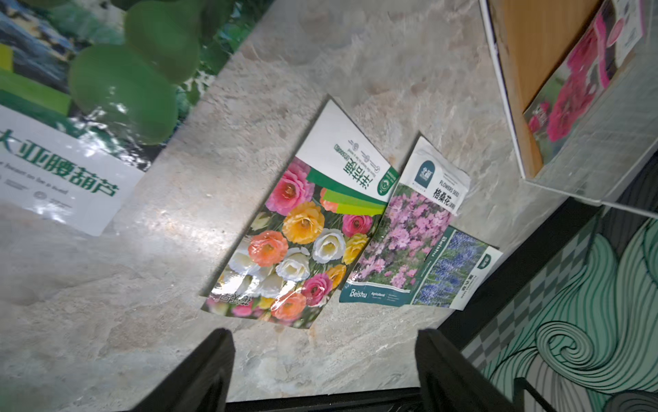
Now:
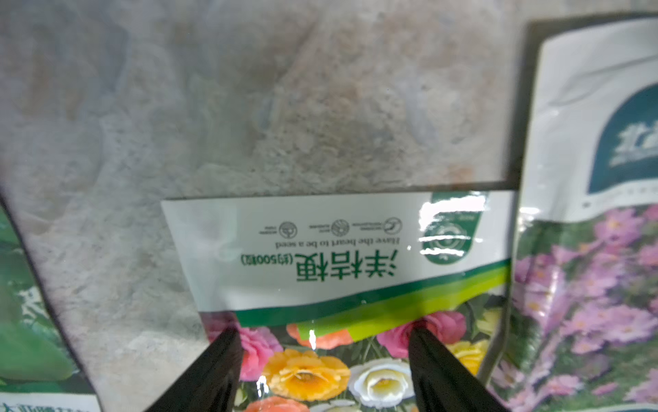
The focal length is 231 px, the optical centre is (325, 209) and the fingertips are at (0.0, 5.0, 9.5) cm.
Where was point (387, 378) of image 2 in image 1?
[332, 243]
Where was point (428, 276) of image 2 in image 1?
[373, 196]
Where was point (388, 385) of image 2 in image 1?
[330, 248]
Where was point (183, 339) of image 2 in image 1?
[256, 165]
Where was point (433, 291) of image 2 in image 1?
[370, 204]
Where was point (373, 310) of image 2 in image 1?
[351, 201]
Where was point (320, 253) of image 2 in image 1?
[356, 163]
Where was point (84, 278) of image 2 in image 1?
[241, 94]
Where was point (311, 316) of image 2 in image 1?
[333, 189]
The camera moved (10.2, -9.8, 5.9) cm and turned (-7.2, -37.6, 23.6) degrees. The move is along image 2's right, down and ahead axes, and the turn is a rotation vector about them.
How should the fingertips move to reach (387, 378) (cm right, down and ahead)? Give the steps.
Same point in image 1: (332, 243)
Lens distortion: small
Without the rotation = (332, 243) rotated by (7.2, 37.6, -23.6) degrees = (520, 174)
Shift in y = 174 - 378 = -204 px
Pixels from centre = 174 - 209 = -35 px
Depth = (focal length * move down - pixels from centre * move ahead) / shift = (231 * (-9.8) - (-35) * 5.9) / (-204) = (-2263.8 - (-206.5)) / (-204) = -2057.3 / (-204) = 10.1 cm
Right of the camera ≈ 2.7 cm
Down from the camera ≈ 7.0 cm
Offset = (right, down, depth) - fingertips = (2.7, 7.0, 10.1) - (0.0, 5.0, 9.5) = (2.7, 2.0, 0.6) cm
Between the fingers? no
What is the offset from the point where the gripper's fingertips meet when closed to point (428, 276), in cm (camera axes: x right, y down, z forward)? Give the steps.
Same point in image 1: (373, 196)
Lens distortion: small
Without the rotation = (373, 196) rotated by (7.2, 37.6, -23.6) degrees = (567, 83)
Shift in y = 83 - 276 = -193 px
Pixels from centre = 83 - 209 = -126 px
Depth = (focal length * move down - pixels from centre * move ahead) / shift = (231 * (-9.8) - (-126) * 5.9) / (-193) = (-2263.8 - (-743.4)) / (-193) = -1520.4 / (-193) = 7.9 cm
Right of the camera ≈ 3.5 cm
Down from the camera ≈ 2.1 cm
Offset = (right, down, depth) - fingertips = (3.5, 2.1, 7.9) - (0.0, 5.0, 9.5) = (3.5, -2.9, -1.6) cm
Between the fingers? no
